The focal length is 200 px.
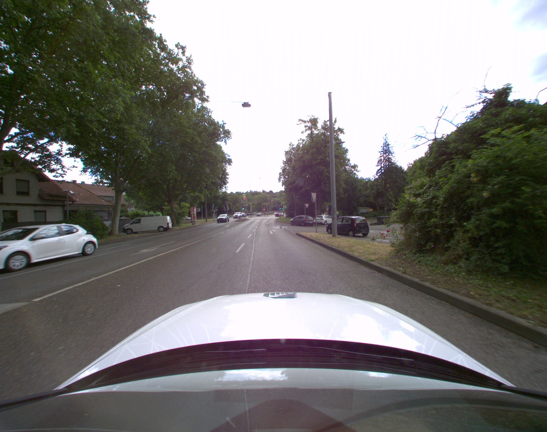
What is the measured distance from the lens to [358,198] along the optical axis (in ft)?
155

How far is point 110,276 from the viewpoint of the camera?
547 centimetres

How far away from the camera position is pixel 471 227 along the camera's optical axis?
3911 millimetres

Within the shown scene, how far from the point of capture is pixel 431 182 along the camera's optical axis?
5.41 m

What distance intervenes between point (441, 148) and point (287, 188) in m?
34.6

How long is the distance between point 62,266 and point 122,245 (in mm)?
6210

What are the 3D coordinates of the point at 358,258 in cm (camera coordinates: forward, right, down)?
(673, 265, 143)

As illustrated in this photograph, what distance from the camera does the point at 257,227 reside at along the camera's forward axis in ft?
84.5

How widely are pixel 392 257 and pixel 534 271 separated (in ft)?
9.52

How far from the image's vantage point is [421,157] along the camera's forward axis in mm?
6099

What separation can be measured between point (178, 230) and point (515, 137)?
29.5 metres

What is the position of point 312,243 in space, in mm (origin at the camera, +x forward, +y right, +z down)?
(11499, 2001, 1612)

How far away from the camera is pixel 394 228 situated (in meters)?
7.51

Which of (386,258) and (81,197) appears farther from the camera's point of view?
(81,197)

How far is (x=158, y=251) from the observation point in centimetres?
940

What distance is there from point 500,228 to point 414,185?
2648 mm

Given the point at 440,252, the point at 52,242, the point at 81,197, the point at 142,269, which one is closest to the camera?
the point at 440,252

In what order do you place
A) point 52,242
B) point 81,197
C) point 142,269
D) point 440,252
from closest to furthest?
point 440,252
point 142,269
point 52,242
point 81,197

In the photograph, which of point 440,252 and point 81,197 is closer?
point 440,252

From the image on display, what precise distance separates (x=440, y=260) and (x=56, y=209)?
97.0ft

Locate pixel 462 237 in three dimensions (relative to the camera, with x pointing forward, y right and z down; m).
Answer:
(4.56, 4.12, 0.49)

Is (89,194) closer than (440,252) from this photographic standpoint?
No

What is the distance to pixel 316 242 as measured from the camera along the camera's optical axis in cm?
1152
